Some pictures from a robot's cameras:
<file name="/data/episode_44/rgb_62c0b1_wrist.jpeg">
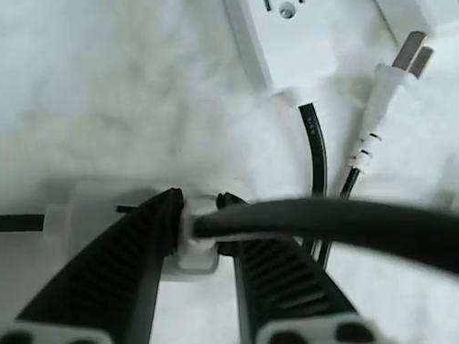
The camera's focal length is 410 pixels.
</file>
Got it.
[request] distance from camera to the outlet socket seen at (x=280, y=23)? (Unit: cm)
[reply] 14.3 centimeters
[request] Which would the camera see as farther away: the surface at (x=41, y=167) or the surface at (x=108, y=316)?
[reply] The surface at (x=41, y=167)
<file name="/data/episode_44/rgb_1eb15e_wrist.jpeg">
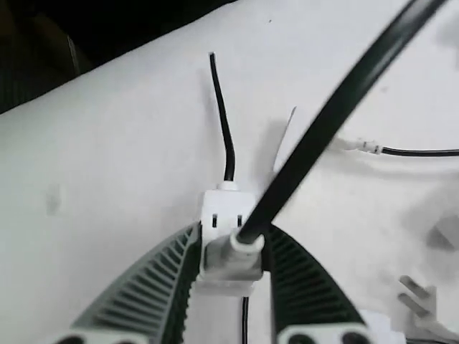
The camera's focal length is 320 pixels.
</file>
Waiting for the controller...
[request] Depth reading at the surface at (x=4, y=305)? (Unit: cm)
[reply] 24.9 centimeters
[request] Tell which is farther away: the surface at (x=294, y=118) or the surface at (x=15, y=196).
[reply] The surface at (x=15, y=196)
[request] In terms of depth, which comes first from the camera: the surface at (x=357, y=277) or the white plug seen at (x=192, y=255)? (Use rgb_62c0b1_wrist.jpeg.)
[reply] The white plug seen at (x=192, y=255)
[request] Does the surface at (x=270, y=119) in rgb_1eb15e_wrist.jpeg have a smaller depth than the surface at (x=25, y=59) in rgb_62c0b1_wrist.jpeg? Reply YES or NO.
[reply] NO
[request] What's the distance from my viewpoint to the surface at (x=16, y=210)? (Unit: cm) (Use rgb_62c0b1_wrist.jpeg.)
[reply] 13.7 centimeters
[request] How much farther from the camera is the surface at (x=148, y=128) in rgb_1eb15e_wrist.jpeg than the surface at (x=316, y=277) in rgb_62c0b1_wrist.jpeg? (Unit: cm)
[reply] 17.4 centimeters
